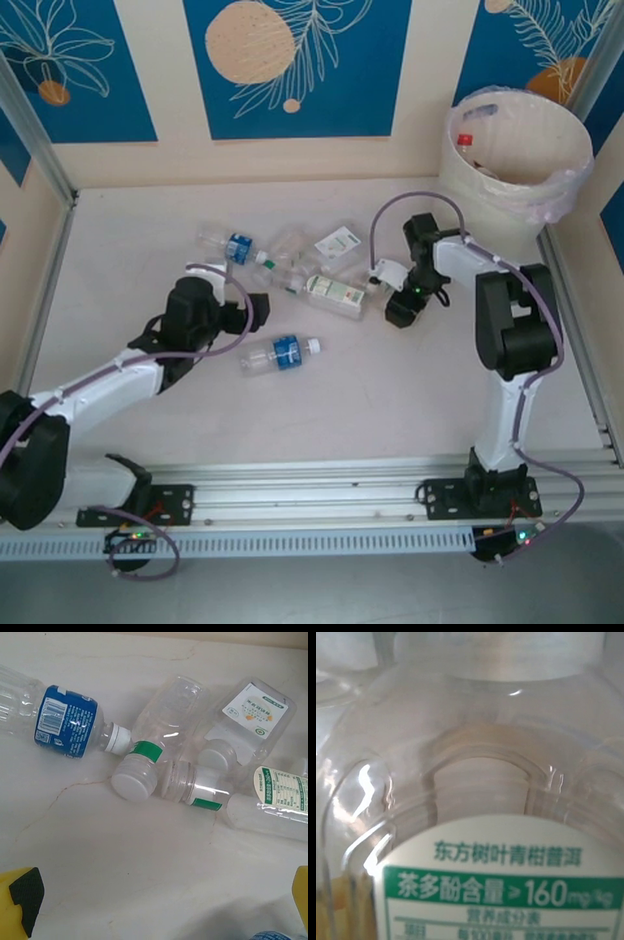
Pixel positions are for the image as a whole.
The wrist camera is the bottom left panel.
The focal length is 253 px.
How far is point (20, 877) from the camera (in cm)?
8.2
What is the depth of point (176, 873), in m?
0.227
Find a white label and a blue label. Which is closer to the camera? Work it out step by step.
White label: pixel (255, 709), depth ≈ 30.8 cm
Blue label: pixel (66, 721), depth ≈ 22.2 cm
Compare the depths: 22.2 < 30.8
Closer: blue label
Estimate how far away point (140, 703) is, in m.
0.338
